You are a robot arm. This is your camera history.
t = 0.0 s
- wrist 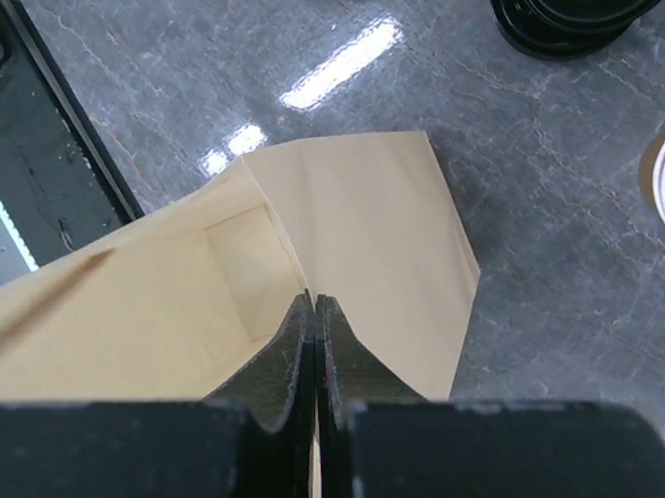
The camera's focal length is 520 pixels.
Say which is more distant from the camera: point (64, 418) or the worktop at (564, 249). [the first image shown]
The worktop at (564, 249).

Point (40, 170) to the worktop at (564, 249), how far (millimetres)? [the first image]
Approx. 473 mm.

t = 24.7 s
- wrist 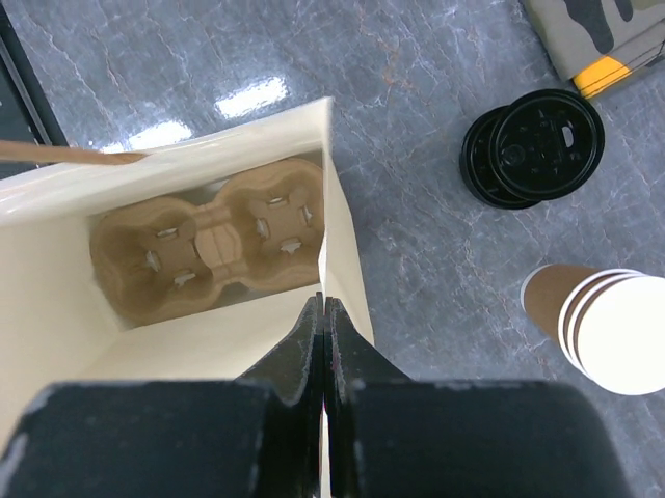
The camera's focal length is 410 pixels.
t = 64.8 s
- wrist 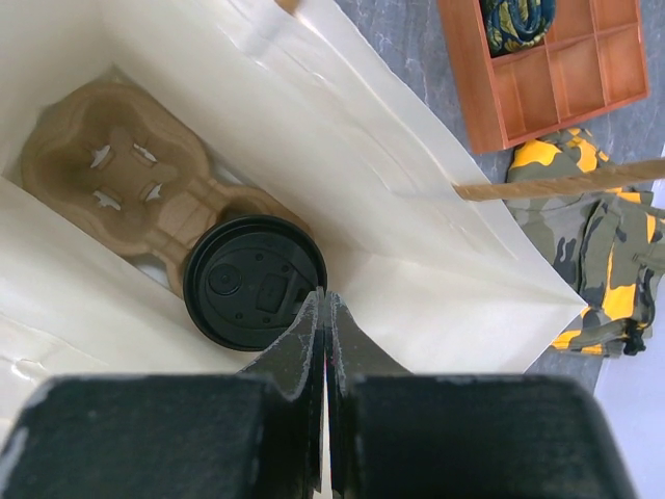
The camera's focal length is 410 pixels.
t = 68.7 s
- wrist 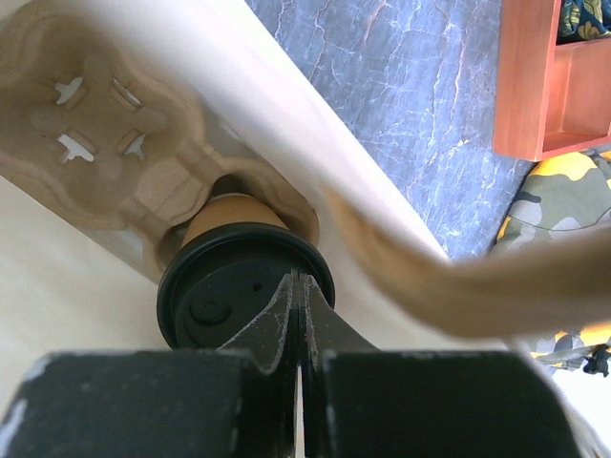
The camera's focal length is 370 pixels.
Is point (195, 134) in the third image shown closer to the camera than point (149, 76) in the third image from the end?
Yes.

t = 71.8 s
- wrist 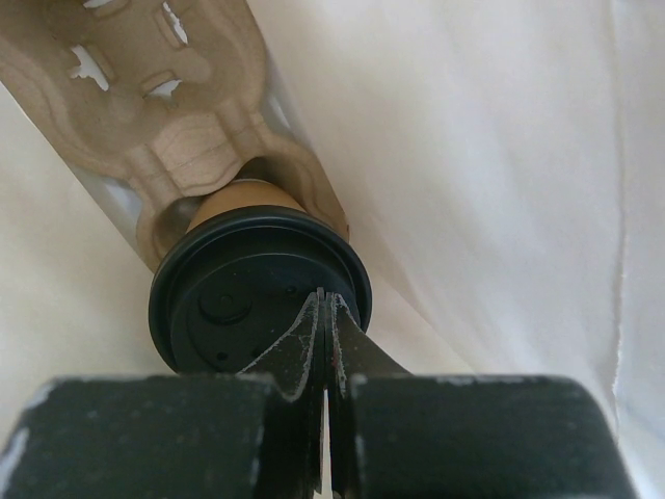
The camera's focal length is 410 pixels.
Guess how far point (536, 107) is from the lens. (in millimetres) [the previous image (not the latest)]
Approx. 305 mm.

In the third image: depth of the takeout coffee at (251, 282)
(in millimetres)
Approx. 240 mm.

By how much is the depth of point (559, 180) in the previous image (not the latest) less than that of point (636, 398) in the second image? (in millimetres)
56 mm.

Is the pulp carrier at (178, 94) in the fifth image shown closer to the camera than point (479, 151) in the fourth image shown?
Yes.

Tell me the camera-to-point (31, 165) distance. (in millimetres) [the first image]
Approx. 495 mm.

